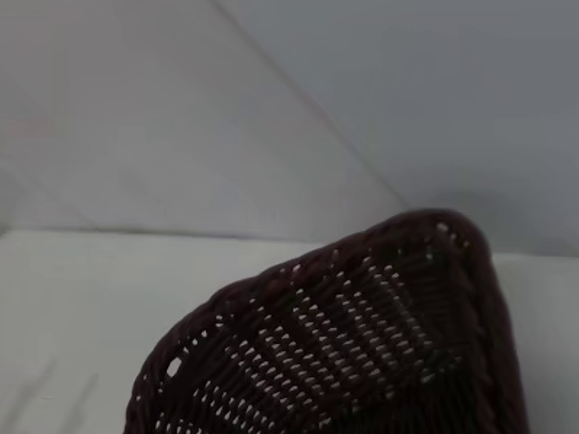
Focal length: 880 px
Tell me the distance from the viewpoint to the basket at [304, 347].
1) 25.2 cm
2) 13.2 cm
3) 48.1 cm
3

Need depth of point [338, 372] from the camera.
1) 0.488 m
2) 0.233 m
1

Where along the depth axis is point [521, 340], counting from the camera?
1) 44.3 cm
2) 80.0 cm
1

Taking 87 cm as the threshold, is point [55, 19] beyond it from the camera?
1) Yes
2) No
2

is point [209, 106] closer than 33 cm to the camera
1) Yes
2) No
2

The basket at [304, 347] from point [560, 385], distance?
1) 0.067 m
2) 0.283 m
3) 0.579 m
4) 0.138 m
4

